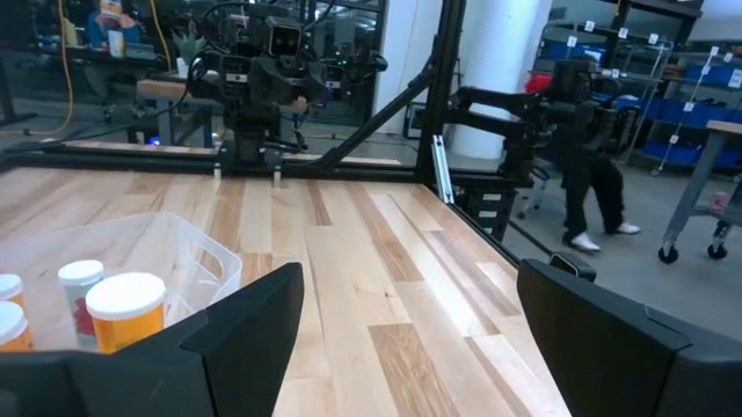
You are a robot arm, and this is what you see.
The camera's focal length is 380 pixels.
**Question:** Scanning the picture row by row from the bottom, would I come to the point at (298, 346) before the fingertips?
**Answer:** Yes.

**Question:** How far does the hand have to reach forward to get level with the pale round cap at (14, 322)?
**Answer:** Roughly 82 mm.

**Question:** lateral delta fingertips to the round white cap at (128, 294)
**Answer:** Close to 174 mm left.

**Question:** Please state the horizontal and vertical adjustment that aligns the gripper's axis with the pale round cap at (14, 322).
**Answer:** It's 217 mm left and 77 mm down in the gripper's frame.

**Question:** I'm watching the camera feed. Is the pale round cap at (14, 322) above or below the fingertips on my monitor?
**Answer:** In the photo, the pale round cap at (14, 322) is below the fingertips.

